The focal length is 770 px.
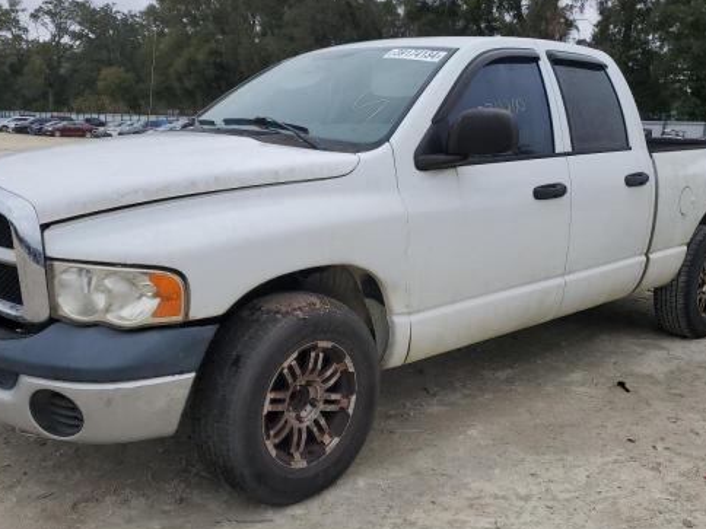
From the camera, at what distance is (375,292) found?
323cm

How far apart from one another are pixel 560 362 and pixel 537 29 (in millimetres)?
46436

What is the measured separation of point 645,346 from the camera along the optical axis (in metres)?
5.02

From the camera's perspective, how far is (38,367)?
2446 mm

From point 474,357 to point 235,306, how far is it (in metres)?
2.32

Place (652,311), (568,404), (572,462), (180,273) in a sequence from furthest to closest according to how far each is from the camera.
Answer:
1. (652,311)
2. (568,404)
3. (572,462)
4. (180,273)

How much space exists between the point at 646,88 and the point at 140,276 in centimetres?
5130

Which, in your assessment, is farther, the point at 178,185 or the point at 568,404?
the point at 568,404

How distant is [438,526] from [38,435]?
1.44 m

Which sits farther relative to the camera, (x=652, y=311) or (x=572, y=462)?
(x=652, y=311)

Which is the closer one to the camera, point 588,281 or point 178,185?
point 178,185

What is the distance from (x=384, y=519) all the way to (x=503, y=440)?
2.97ft

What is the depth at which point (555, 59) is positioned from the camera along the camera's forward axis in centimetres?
413

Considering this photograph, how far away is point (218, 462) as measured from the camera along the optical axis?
2.73 m

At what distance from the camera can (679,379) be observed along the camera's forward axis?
4416mm

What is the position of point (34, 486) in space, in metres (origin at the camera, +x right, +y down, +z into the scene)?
(-1.28, 0.89, 3.09)

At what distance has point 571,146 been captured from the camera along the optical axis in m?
4.01

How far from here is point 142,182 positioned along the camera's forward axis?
2.58 m

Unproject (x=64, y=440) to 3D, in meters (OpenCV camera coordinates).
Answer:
(-0.97, 0.59, 2.60)

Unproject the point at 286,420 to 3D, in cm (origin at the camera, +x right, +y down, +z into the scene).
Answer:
(-25, 58, 286)

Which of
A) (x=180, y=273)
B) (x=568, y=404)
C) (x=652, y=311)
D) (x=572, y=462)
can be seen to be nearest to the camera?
(x=180, y=273)

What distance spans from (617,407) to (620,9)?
47.5 m

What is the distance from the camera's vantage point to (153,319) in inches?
97.7
